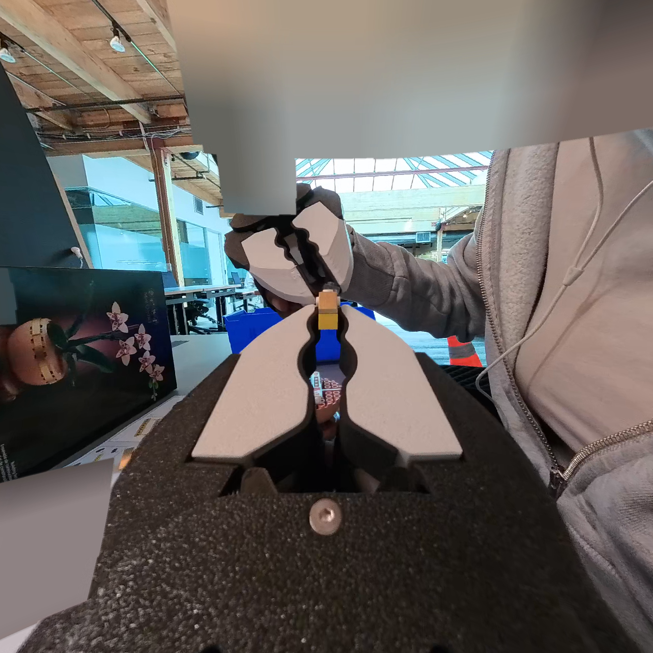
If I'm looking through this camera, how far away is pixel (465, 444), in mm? 65mm
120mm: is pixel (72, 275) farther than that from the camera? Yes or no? Yes
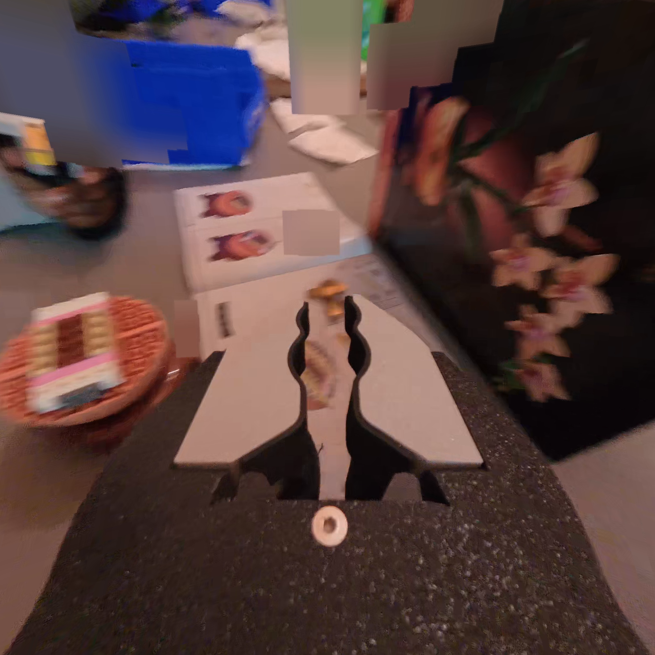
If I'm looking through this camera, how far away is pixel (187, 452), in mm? 65mm
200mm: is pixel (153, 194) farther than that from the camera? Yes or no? Yes
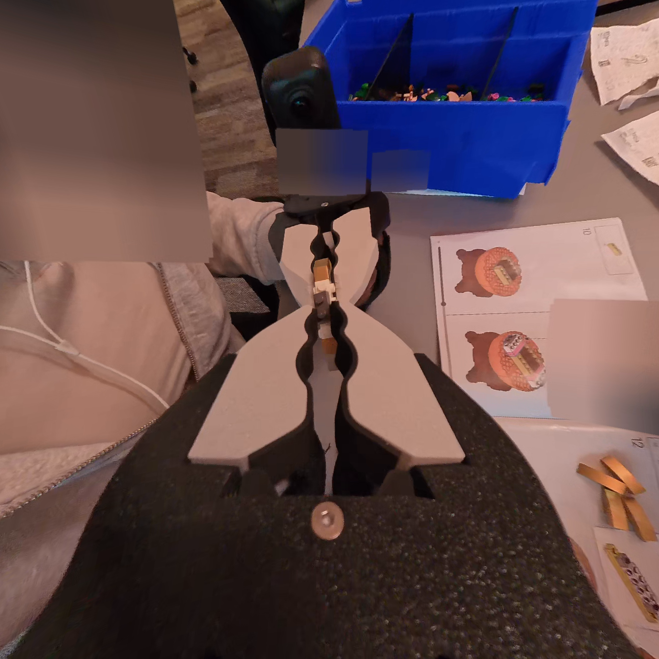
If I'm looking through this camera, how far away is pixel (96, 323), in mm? 212mm
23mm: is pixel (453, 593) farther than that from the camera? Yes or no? Yes
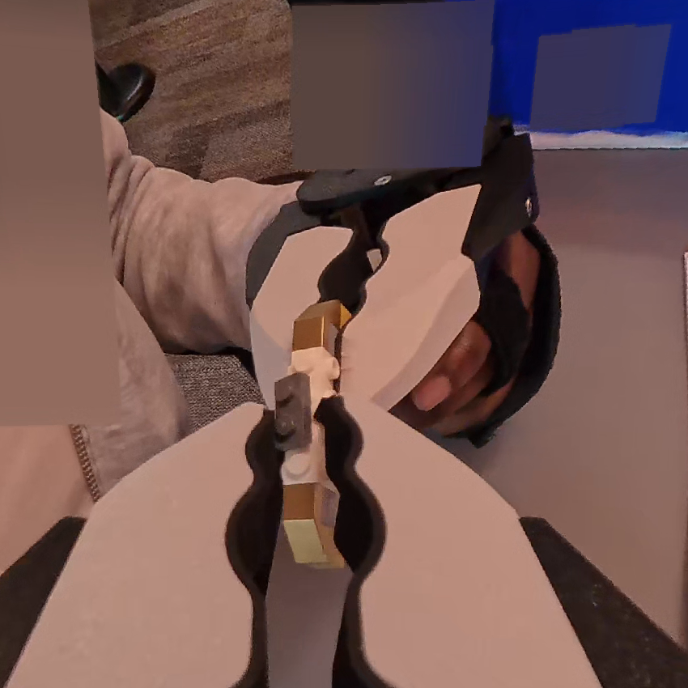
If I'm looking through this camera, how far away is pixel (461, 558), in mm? 84mm
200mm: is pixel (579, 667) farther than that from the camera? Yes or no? No
